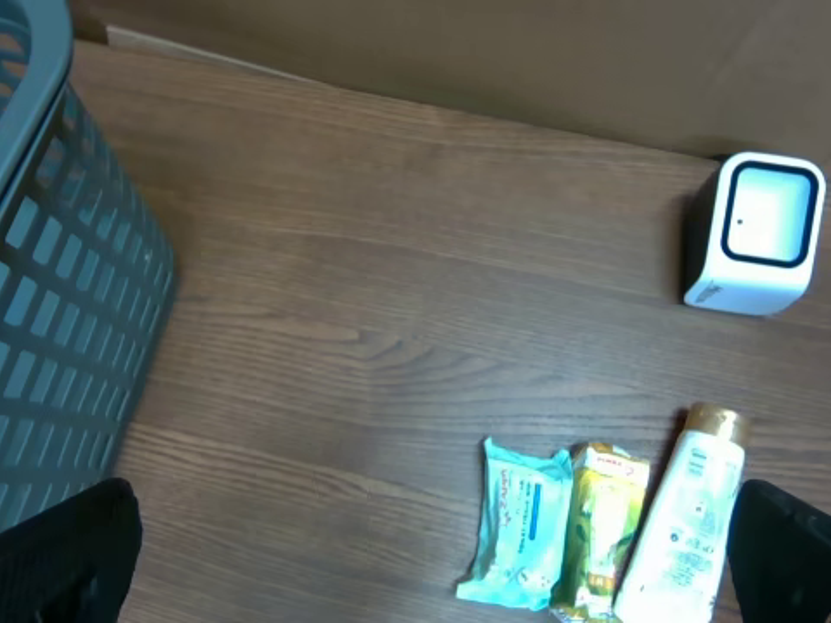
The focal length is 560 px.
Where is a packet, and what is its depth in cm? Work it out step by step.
Position in the image: (528, 483)
Endpoints: (482, 519), (564, 533)
Size in pixels = √((564 - 482)² + (533 - 519)²) = 83 px
Physical size ≈ 6.4 cm
Depth = focal length · physical size / size in pixels = 560 · 6.4 / 83 = 43.2 cm
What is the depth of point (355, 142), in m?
0.58
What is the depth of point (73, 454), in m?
0.38
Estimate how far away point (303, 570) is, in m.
0.46
